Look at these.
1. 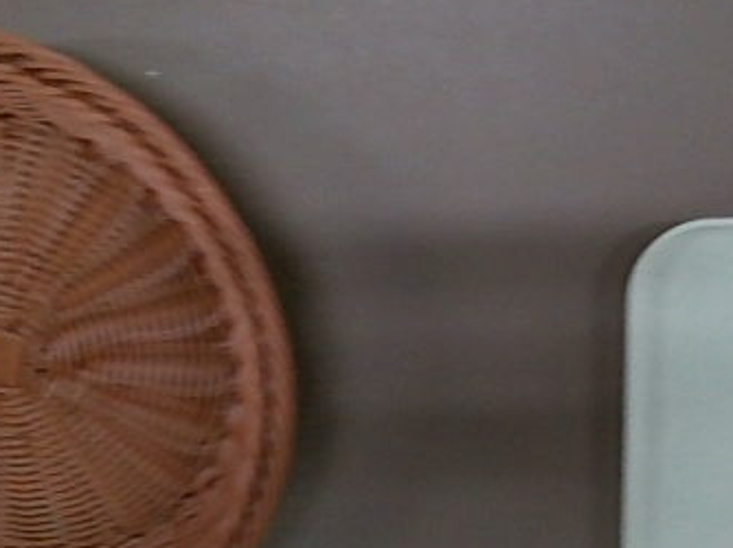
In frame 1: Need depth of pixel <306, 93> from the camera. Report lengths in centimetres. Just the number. 38.9
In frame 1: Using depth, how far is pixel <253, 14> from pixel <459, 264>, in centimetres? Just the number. 14.0
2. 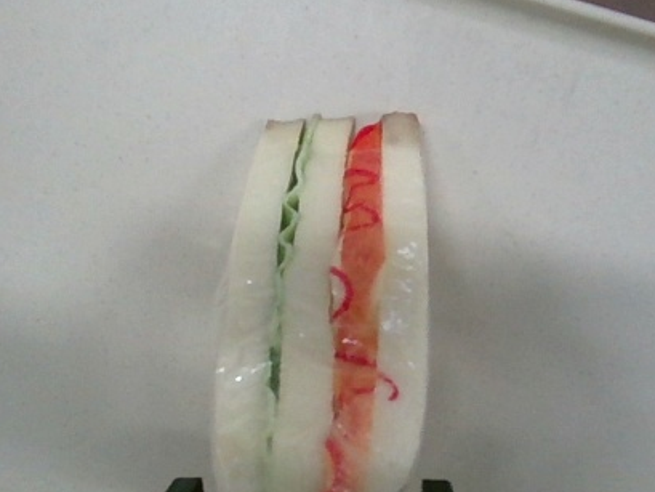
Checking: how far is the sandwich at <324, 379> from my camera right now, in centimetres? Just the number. 14.0
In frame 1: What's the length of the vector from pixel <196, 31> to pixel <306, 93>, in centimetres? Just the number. 5.4
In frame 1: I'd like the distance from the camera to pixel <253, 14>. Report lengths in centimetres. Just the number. 38.5
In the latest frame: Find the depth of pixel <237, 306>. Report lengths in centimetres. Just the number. 15.1
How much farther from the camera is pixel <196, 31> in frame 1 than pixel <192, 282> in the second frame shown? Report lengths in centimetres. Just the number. 18.3
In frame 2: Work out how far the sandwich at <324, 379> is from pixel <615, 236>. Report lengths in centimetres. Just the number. 11.2
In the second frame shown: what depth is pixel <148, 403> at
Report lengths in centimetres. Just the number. 21.5
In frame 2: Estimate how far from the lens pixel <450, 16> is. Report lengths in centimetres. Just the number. 18.7
